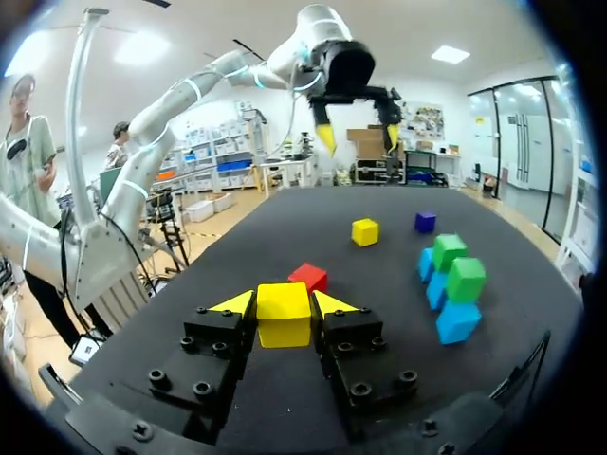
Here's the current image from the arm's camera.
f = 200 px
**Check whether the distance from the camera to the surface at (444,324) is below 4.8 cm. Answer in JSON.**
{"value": false}

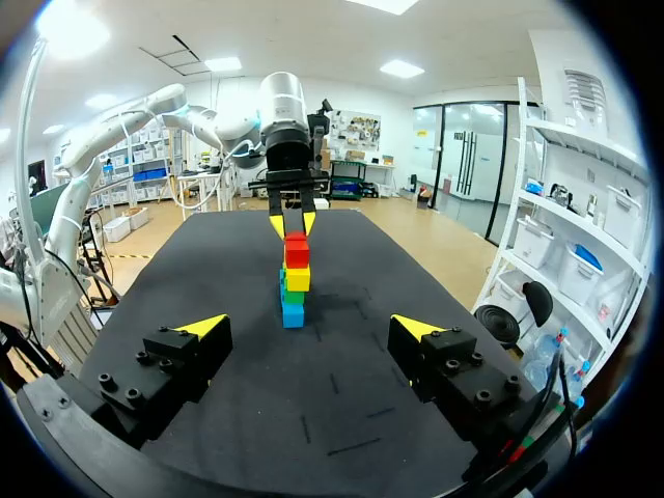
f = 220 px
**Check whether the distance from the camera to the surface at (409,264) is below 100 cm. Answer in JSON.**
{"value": true}

